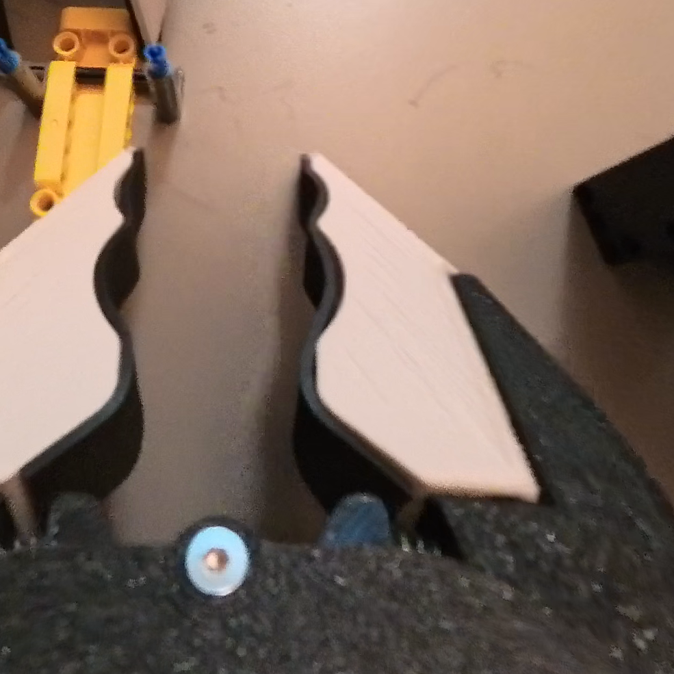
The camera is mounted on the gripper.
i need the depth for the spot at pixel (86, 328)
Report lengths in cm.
7.8
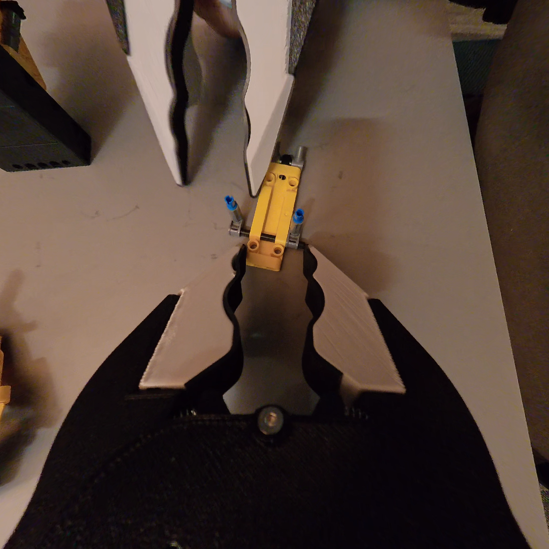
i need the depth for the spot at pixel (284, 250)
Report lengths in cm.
15.4
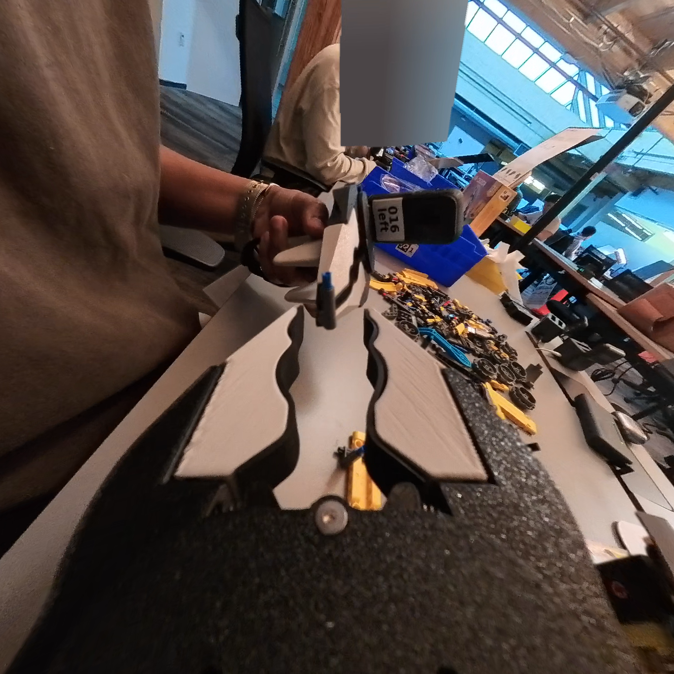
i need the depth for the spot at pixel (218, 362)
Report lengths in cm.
23.3
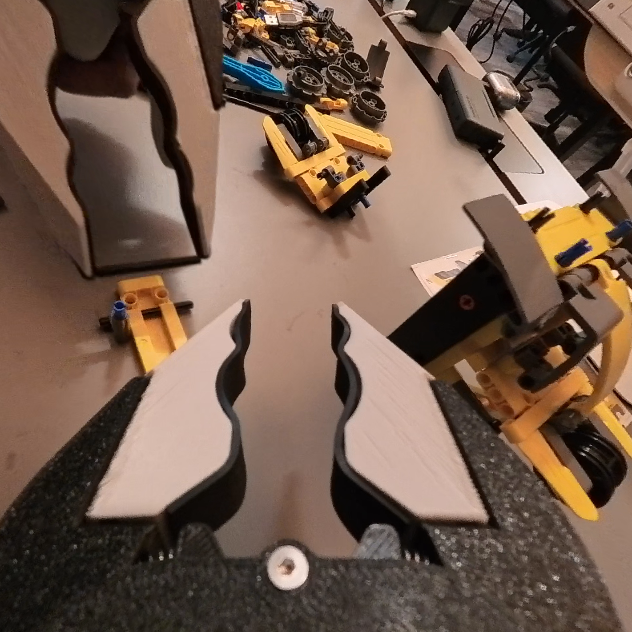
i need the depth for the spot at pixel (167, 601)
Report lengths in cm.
4.5
